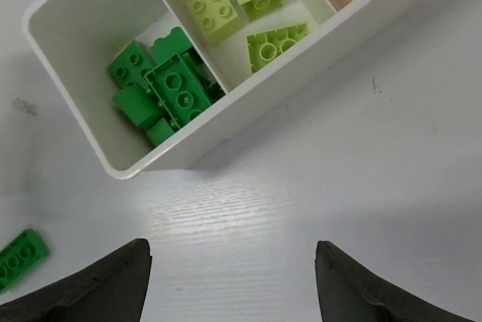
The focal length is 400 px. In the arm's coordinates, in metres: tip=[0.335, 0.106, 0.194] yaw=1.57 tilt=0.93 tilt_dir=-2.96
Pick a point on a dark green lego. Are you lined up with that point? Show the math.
Dark green lego: at (26, 251)
Spot straight below the gripper: (295, 230)
Error right in the image ≈ -0.247 m
Error up in the image ≈ -0.021 m
Image right, in the arm's axes = (cos(yaw), sin(yaw)) = (cos(1.57), sin(1.57)) = (0.001, 1.000)
Image up, in the arm's axes = (-sin(yaw), cos(yaw)) = (-1.000, 0.001)
Move = error right * image right + error up * image up = -0.247 * (0.001, 1.000) + (-0.021) * (-1.000, 0.001) = (0.021, -0.247) m
Target = tip + move = (0.335, 0.106) + (0.021, -0.247) = (0.356, -0.141) m
Distance to move = sqrt(0.021^2 + (-0.247)^2) = 0.248 m
Lined up (within 0.02 m)? 0.248 >= 0.02, so no
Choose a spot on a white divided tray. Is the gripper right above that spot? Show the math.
White divided tray: at (112, 2)
Spot straight below the gripper: (295, 230)
Error right in the image ≈ -0.129 m
Error up in the image ≈ 0.173 m
Image right, in the arm's axes = (cos(yaw), sin(yaw)) = (cos(1.57), sin(1.57)) = (0.001, 1.000)
Image up, in the arm's axes = (-sin(yaw), cos(yaw)) = (-1.000, 0.001)
Move = error right * image right + error up * image up = -0.129 * (0.001, 1.000) + 0.173 * (-1.000, 0.001) = (-0.173, -0.129) m
Target = tip + move = (0.335, 0.106) + (-0.173, -0.129) = (0.162, -0.023) m
Distance to move = sqrt((-0.173)^2 + (-0.129)^2) = 0.216 m
Lined up (within 0.02 m)? 0.216 >= 0.02, so no
